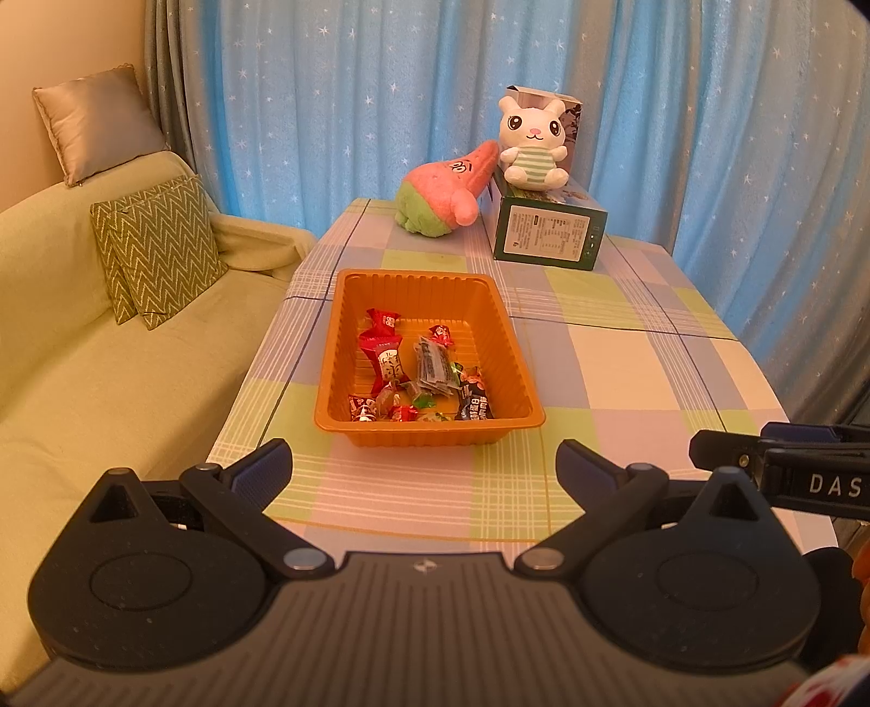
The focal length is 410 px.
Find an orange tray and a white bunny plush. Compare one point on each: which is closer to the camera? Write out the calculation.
Orange tray: pixel (466, 303), depth ≈ 56.7 cm
White bunny plush: pixel (530, 134), depth ≈ 62.9 cm
Depths: 56.7 < 62.9
Answer: orange tray
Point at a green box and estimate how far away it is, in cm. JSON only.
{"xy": [557, 227], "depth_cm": 68.6}
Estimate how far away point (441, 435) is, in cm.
37.7
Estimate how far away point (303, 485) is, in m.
0.36
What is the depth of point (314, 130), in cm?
109.5
